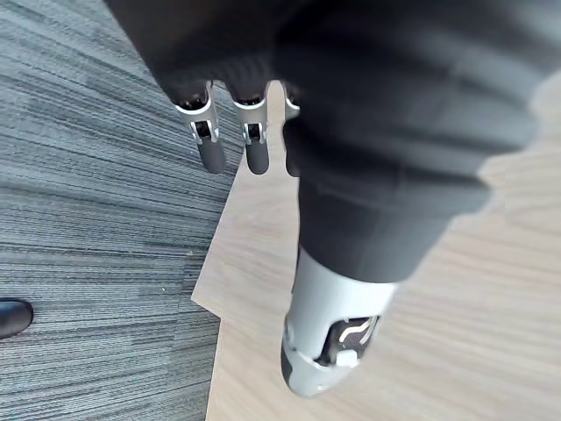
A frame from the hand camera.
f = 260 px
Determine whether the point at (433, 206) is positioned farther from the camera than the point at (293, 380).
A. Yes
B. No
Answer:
B.
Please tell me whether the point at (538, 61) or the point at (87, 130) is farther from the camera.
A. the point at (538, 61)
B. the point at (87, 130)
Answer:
B.
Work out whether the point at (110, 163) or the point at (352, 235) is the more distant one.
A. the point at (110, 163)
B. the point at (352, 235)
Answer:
A.
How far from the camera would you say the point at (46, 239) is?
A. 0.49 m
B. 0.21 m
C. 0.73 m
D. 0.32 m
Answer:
A.
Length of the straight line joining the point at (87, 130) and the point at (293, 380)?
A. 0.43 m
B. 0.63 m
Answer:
B.
